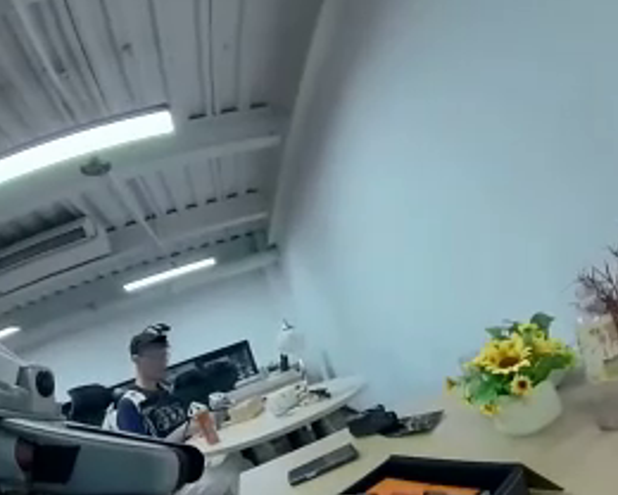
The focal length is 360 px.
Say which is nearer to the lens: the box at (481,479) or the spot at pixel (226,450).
The box at (481,479).
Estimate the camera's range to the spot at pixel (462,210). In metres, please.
1.31 metres.
